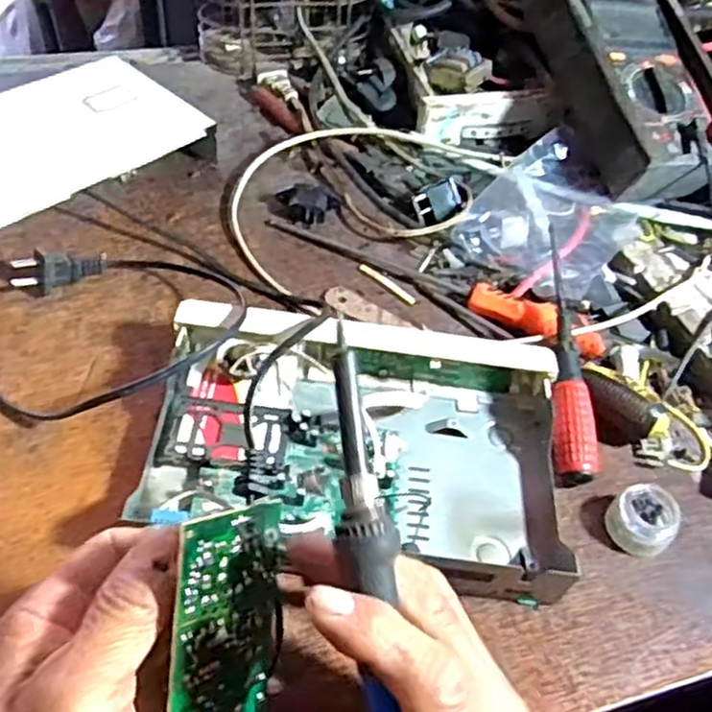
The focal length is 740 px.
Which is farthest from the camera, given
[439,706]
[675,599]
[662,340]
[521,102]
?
[521,102]

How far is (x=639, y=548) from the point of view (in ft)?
1.295

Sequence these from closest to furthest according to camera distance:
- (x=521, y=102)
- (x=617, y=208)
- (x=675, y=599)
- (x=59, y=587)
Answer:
1. (x=59, y=587)
2. (x=675, y=599)
3. (x=617, y=208)
4. (x=521, y=102)

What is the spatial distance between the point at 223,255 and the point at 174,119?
121 millimetres

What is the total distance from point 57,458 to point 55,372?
0.197 ft

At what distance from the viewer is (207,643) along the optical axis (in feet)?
0.840

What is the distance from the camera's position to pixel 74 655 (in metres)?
0.228

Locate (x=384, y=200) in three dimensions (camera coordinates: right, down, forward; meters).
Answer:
(0.022, -0.119, 0.565)

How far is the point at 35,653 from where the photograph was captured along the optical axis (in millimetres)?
239

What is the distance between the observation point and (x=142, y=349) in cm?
44.9

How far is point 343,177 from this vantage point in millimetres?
585

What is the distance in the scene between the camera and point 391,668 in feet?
0.720

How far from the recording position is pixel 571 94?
0.584m

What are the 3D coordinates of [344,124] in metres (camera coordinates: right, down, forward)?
(-0.009, -0.190, 0.608)

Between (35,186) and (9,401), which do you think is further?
(35,186)

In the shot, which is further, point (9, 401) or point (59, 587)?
point (9, 401)

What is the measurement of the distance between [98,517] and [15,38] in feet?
5.855

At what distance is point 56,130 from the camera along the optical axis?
0.528m

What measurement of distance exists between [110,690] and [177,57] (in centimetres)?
62.6

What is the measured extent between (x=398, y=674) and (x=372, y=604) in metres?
0.021

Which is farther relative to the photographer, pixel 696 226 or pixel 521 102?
pixel 521 102

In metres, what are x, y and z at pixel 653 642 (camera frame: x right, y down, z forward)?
(0.148, 0.143, 0.368)

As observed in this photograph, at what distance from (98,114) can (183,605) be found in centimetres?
41.8
